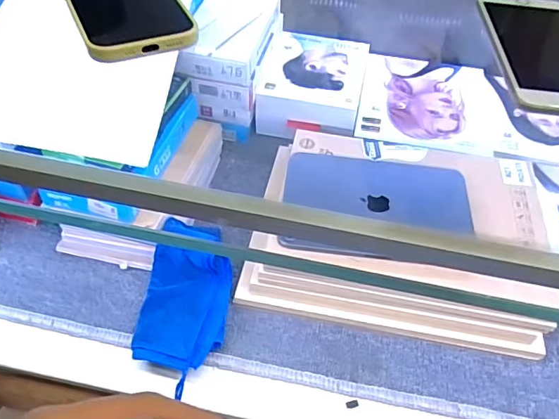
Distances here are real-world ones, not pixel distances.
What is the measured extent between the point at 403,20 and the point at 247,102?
1.088 feet

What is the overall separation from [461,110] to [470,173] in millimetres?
159

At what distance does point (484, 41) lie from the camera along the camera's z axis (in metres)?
0.779

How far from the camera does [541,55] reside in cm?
71.3

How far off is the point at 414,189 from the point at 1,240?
45.6cm

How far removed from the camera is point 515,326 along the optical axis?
1.574 ft

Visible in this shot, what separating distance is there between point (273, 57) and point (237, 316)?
38.0cm

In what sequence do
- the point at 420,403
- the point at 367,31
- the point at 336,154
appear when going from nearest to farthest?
the point at 420,403, the point at 336,154, the point at 367,31

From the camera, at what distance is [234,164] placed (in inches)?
26.08

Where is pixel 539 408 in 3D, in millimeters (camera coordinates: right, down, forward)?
(244, 187, 463)

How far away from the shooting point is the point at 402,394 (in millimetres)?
467

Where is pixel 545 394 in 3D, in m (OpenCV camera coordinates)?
(0.256, 0.177, 0.474)

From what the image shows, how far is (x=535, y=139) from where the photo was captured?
0.644 metres

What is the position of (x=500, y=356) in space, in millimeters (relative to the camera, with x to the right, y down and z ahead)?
(223, 149, 500)

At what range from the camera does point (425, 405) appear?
46.1 centimetres

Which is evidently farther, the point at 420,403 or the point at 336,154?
the point at 336,154

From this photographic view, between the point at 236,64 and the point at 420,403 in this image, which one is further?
the point at 236,64

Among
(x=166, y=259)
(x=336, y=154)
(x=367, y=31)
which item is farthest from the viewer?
(x=367, y=31)

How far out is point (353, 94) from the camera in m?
0.674

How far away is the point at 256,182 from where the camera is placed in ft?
2.123

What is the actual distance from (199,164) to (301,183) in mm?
141

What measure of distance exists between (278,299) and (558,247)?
30.7cm
